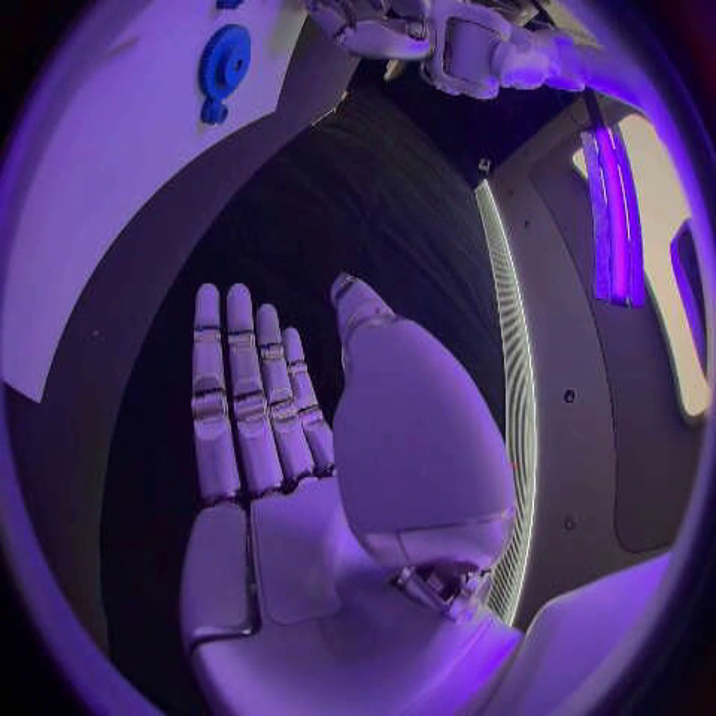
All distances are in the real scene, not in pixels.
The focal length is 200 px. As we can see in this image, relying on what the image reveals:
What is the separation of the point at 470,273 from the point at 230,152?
60.11 inches

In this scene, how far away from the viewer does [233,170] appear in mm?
222

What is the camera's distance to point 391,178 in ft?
3.580

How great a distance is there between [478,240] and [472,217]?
28.1 cm

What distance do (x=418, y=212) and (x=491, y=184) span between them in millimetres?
1668

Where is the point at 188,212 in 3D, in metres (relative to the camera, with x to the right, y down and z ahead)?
(-0.201, -0.144, 0.174)

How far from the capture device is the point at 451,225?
1.306 m

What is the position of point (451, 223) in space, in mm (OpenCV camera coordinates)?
(773, -844, 1321)

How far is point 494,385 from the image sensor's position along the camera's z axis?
3.745 feet

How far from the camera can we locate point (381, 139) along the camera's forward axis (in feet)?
3.833

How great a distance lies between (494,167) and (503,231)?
0.917m

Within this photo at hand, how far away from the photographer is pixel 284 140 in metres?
0.319

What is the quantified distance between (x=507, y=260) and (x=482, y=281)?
1.470ft

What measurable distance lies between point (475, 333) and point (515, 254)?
0.977 metres

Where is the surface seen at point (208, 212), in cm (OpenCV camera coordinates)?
(-20.7, -16.8, 21.7)

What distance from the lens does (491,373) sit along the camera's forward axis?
3.769 feet

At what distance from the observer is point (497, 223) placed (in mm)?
1577

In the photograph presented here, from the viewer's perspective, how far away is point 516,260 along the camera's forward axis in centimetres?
135.2
